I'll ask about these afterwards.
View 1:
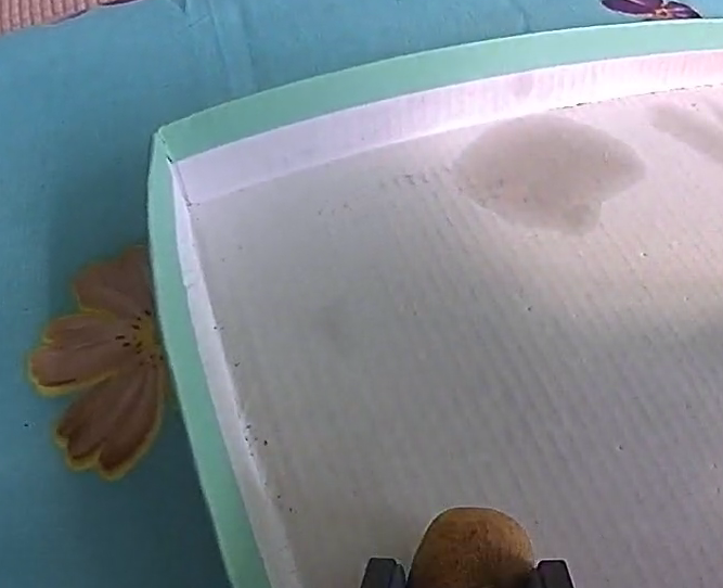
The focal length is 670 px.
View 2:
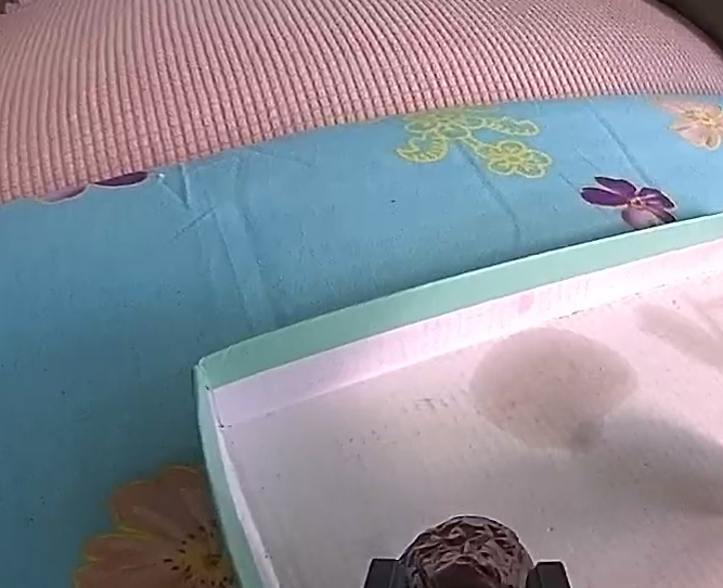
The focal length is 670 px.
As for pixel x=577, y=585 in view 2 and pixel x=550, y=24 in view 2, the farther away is pixel x=550, y=24 in view 2.
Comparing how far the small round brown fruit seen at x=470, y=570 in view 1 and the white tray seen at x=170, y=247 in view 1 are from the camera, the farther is the white tray.
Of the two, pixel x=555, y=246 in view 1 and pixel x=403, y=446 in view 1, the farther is pixel x=555, y=246 in view 1.
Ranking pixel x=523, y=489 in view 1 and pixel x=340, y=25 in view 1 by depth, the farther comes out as pixel x=340, y=25 in view 1.
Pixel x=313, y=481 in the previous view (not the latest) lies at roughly 5.8 inches from the camera.
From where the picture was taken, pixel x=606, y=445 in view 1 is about 5.8 inches away.
